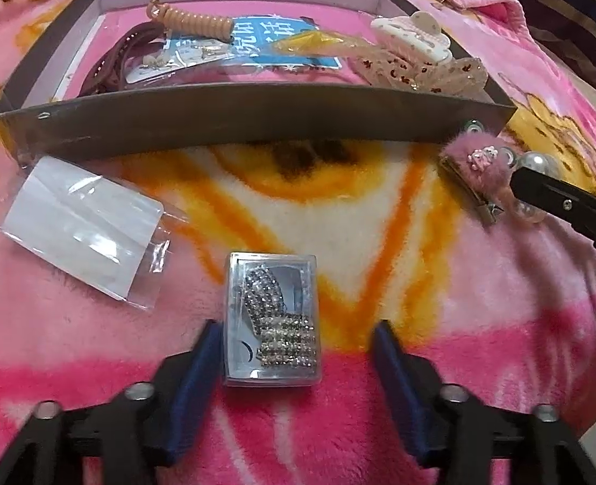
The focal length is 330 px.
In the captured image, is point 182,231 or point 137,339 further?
point 182,231

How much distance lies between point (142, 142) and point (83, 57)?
13.3 cm

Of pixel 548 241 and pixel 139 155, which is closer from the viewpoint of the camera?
pixel 139 155

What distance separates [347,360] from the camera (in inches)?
4.71

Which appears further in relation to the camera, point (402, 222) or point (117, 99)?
point (402, 222)

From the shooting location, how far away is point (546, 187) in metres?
0.138

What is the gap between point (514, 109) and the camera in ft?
0.567

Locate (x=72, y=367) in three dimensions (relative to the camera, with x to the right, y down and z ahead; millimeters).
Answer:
(-80, 44, 92)

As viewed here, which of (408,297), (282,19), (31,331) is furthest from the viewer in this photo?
(282,19)

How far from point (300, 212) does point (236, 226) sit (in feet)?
0.096

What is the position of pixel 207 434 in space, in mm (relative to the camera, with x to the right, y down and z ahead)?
(-31, 65, 96)

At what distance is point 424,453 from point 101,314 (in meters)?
0.113

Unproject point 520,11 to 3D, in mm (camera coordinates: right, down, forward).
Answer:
(446, -468, 428)

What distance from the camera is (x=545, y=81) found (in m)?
0.319

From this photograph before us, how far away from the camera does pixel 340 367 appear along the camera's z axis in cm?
11.8

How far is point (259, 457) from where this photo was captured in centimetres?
9.7

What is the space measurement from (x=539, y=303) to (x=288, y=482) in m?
0.157

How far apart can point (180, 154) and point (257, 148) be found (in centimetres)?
3.9

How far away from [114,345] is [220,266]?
0.052 m

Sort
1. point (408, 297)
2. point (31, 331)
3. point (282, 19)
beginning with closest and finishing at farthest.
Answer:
point (31, 331) < point (408, 297) < point (282, 19)

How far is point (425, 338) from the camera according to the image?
129mm

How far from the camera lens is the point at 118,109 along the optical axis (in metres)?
0.117

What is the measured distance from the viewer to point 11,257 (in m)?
0.105
